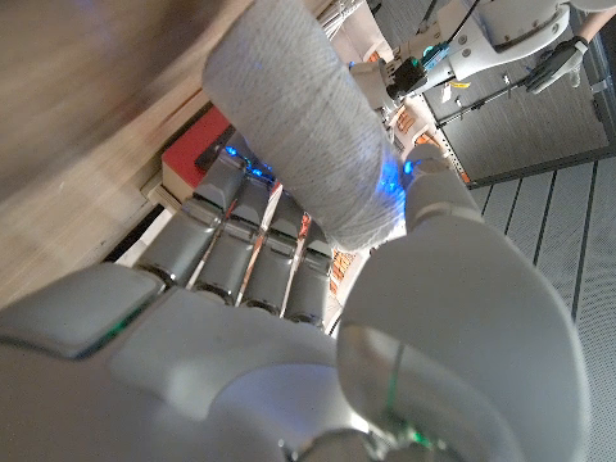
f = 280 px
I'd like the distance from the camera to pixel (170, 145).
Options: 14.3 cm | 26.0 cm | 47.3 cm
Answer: 26.0 cm
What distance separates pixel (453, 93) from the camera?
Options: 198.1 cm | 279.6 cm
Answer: 198.1 cm
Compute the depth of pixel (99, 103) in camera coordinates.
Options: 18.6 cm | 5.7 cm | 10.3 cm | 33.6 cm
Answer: 10.3 cm
